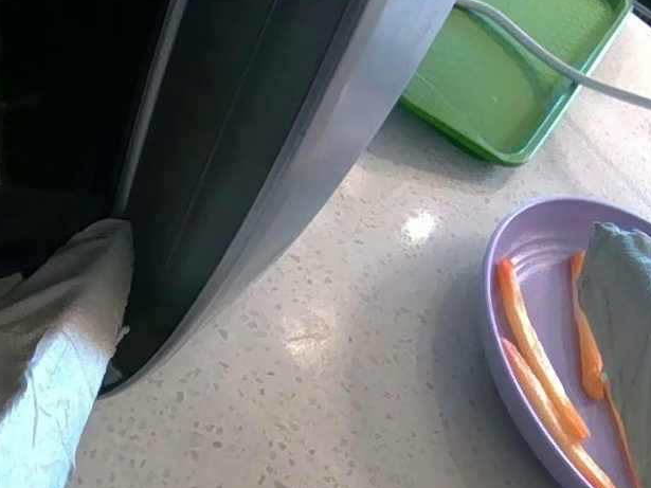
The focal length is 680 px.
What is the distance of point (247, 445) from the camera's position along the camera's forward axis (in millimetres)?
235

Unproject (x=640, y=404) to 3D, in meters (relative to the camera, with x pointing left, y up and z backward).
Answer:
(-0.048, -0.025, -0.106)

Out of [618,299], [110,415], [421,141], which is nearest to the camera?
[618,299]

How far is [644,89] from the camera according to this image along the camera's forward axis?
606 mm

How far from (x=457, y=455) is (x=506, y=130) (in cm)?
24.6

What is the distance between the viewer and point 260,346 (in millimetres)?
263

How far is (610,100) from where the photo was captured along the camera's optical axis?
55.4cm

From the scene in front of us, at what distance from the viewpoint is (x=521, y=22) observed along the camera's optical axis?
0.573 m

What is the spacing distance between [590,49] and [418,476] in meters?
0.465

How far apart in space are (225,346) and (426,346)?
9.4 cm

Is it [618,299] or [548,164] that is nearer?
[618,299]

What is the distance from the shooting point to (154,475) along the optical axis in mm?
215

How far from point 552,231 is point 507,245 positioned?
0.038m

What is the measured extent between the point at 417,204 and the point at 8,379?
295 millimetres

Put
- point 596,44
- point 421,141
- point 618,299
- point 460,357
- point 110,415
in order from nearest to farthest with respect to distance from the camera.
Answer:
point 618,299, point 110,415, point 460,357, point 421,141, point 596,44

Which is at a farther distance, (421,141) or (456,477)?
(421,141)

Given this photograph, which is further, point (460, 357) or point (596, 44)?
point (596, 44)

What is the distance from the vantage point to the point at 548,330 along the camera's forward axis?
0.339 meters

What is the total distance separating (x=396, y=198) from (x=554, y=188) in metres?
0.132

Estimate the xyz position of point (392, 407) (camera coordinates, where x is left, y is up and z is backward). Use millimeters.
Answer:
(-26, -66, -273)

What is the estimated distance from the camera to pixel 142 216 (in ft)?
0.411

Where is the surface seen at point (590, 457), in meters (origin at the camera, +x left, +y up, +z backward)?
(-0.114, -0.093, -0.297)

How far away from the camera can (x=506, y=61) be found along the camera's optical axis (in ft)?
1.675
